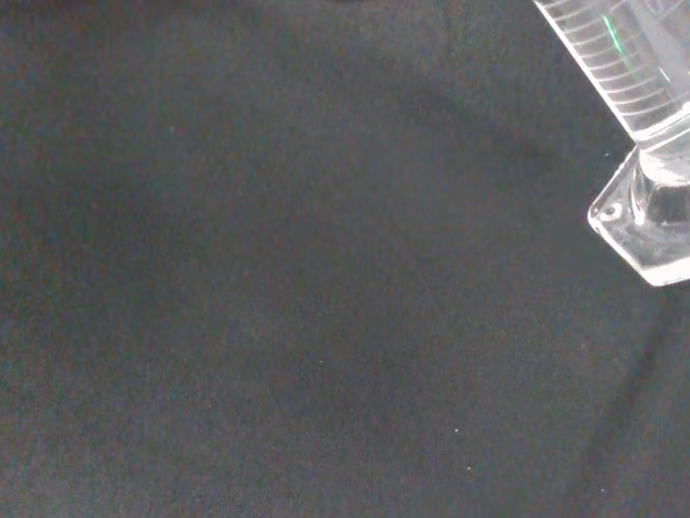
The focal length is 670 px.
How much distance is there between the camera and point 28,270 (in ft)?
0.727

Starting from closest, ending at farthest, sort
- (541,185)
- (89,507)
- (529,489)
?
(89,507) → (529,489) → (541,185)

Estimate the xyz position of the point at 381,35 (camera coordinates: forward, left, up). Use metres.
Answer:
(0.256, -0.014, 0.084)

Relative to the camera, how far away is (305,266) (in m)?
0.235

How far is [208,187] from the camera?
23.5cm

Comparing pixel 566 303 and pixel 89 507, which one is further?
pixel 566 303

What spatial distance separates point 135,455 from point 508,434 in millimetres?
124

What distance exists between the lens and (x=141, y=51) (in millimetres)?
241

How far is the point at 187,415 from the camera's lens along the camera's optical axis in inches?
8.66

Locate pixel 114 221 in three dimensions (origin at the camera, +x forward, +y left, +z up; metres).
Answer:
(0.229, 0.078, 0.013)

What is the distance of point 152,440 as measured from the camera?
217 mm

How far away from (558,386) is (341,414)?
0.078 meters

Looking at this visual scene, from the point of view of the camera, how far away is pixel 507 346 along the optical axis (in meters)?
0.240

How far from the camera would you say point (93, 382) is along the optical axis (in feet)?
0.714

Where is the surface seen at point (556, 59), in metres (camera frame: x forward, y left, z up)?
(0.264, -0.082, 0.078)

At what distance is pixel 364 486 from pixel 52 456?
9.9 cm

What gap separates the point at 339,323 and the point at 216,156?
0.073 m

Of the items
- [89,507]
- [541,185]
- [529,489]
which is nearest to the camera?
[89,507]

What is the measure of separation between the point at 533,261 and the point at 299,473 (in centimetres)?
11.2

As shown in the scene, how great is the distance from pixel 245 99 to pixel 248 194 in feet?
0.116

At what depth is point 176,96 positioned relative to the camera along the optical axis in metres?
0.240

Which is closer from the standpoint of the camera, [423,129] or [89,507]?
[89,507]
